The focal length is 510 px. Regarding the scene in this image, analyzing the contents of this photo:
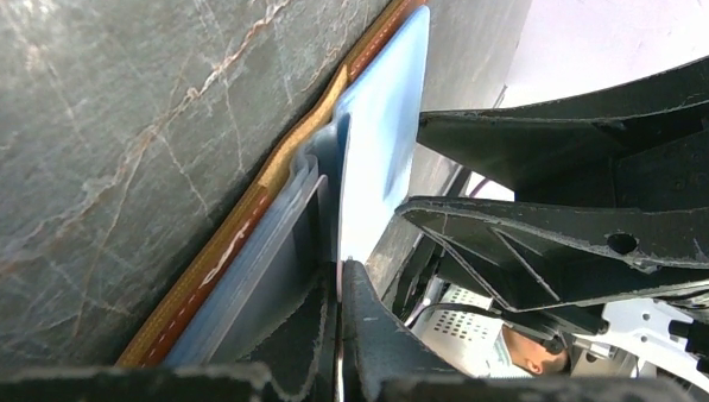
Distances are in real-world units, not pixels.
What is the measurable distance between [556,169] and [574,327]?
0.214 metres

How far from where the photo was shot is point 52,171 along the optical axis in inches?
2.46

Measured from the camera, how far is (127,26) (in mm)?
65

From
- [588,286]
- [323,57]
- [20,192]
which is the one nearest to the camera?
[20,192]

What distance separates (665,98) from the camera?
201 mm

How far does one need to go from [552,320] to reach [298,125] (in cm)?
34.1

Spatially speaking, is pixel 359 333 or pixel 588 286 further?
pixel 588 286

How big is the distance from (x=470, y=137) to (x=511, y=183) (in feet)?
0.132

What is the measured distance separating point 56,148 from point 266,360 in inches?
1.65

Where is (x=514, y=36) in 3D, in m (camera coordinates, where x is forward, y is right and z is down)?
(0.543, 0.168, -0.173)

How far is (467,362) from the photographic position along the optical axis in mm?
763

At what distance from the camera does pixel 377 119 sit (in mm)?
167

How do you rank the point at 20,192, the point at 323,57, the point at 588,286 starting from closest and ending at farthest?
1. the point at 20,192
2. the point at 323,57
3. the point at 588,286

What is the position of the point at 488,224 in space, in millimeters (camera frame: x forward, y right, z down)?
(201, 52, 9)

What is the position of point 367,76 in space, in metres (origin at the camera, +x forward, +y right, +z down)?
(0.146, 0.004, -0.035)

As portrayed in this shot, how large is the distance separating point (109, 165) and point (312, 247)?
8.1 cm

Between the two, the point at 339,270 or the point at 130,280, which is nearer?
the point at 130,280

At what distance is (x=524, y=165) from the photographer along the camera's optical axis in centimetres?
23.6

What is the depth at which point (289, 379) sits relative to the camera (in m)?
0.070

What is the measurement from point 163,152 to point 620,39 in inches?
25.46

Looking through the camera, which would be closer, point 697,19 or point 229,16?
point 229,16

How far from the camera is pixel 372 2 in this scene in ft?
0.456

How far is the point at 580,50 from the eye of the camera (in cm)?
62.5
